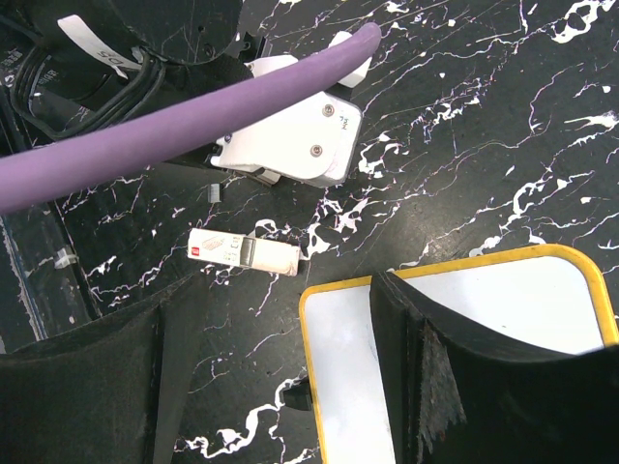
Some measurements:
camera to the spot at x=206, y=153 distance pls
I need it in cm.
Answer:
About 21 cm from the camera.
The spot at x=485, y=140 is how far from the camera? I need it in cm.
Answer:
Estimated at 32 cm.
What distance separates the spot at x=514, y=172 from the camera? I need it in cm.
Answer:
It's roughly 31 cm from the lens.
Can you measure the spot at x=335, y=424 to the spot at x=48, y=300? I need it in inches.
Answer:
I'd say 14 in.
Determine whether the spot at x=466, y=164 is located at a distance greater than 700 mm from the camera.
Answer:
nope
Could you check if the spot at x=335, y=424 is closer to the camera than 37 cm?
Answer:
yep
